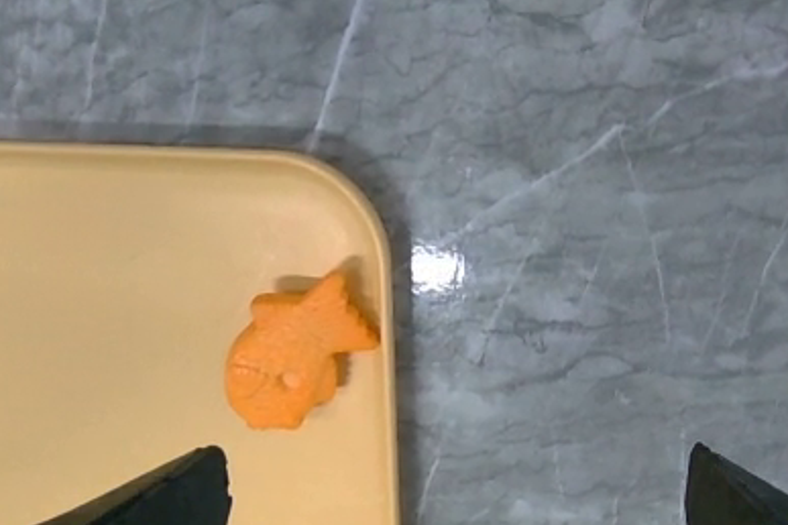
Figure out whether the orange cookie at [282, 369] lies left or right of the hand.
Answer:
left
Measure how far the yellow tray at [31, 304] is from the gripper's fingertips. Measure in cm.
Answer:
21.2cm
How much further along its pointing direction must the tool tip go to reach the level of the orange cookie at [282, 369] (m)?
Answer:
0.086m
